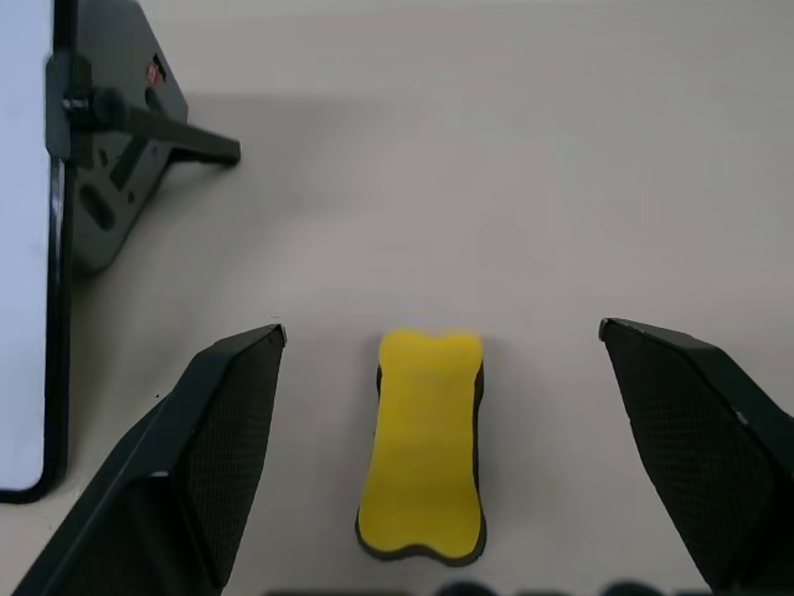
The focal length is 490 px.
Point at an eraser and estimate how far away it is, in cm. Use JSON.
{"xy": [424, 441], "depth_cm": 14.8}
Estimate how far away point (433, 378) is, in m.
0.157
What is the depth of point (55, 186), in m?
0.146
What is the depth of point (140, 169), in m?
0.212
